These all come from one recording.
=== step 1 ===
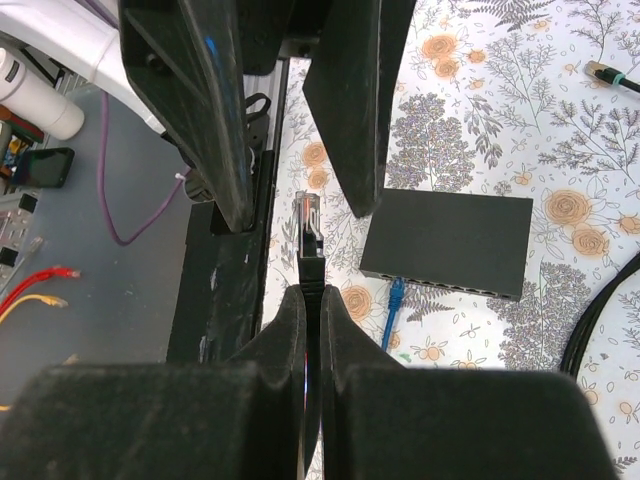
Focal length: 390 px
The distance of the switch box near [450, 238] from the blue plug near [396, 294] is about three inches.
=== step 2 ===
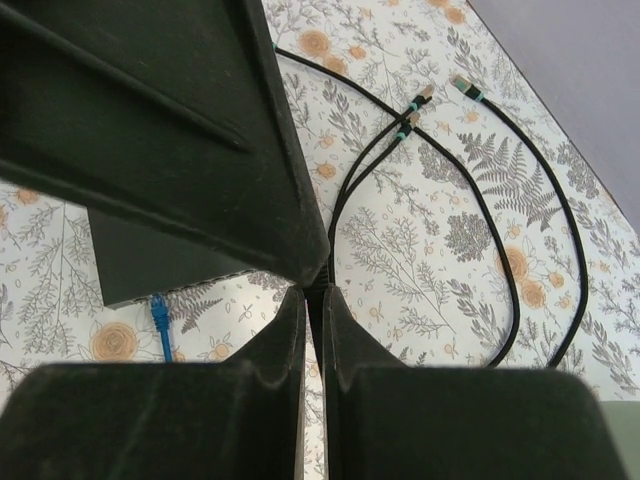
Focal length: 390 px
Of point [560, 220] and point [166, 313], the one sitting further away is point [560, 220].
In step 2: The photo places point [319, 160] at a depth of eighteen inches.
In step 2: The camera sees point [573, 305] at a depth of eighteen inches.
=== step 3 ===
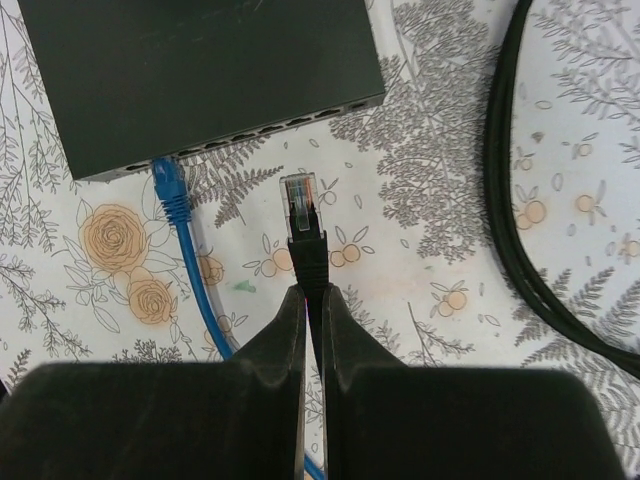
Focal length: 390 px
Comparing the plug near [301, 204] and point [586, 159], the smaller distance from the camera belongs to the plug near [301, 204].
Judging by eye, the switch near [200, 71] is seven inches from the camera.
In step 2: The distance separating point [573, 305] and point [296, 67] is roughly seventeen inches.
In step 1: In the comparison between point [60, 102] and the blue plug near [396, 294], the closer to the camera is the blue plug near [396, 294].
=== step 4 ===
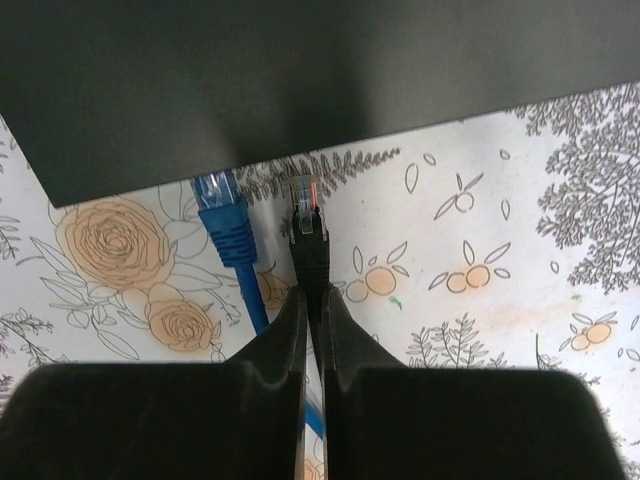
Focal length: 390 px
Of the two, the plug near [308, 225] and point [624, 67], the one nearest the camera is point [624, 67].
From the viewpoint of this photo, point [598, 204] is five inches away.
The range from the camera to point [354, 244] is six inches.
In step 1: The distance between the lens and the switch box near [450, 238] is sixteen inches.
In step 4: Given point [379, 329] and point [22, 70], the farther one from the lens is point [379, 329].
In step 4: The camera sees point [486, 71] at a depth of four inches.
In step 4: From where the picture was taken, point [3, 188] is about five inches away.
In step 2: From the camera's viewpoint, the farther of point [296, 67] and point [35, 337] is point [296, 67].
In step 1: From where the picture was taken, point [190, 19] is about four inches away.
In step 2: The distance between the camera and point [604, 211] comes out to nineteen inches.
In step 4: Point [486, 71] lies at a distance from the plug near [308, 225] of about three inches.
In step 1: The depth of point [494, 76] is nineteen inches.
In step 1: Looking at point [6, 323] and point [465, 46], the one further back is point [6, 323].
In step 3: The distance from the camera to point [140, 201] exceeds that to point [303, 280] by three inches.
